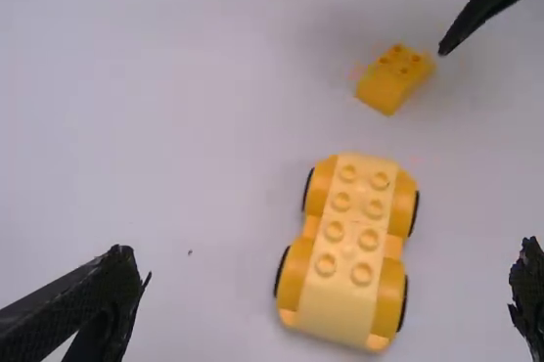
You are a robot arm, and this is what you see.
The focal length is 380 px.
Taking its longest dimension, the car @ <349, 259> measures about 9.0 centimetres.
